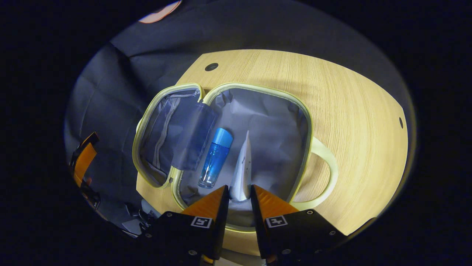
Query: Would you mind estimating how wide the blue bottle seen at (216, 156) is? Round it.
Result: 4 cm.
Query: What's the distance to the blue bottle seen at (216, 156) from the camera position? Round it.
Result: 23 cm.
